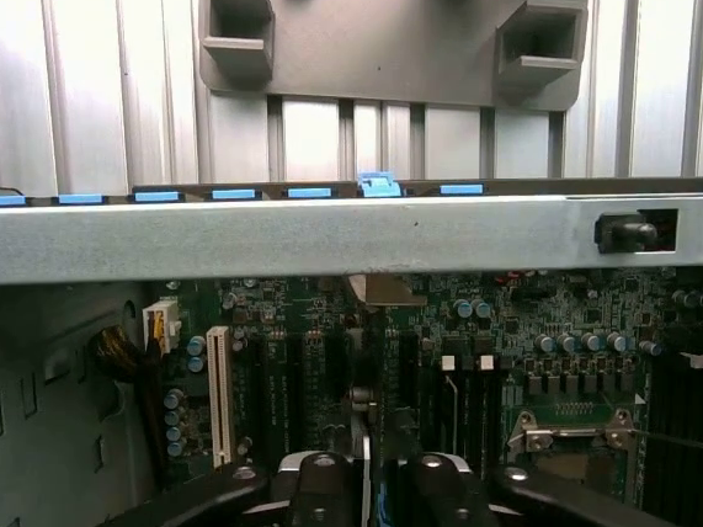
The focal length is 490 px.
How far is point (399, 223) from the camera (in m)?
0.109
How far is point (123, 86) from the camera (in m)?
0.265
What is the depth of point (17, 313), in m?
0.156
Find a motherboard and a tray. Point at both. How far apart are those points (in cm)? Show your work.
Motherboard: at (441, 350), depth: about 26.7 cm
Tray: at (389, 44), depth: about 26.2 cm
Offset across the image: about 16.9 cm
Depth offset = 26.7 - 26.2 = 0.5 cm
Distance = sqrt(offset across the image^2 + depth offset^2) = sqrt(16.9^2 + 0.5^2) = 16.9 cm
